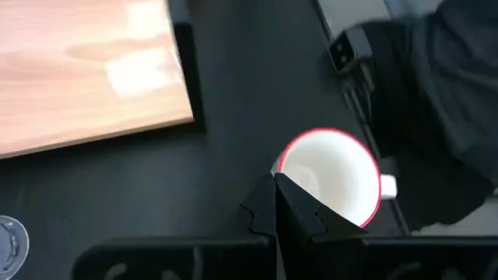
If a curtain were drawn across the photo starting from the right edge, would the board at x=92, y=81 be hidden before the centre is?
no
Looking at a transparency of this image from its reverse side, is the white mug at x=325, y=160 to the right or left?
left
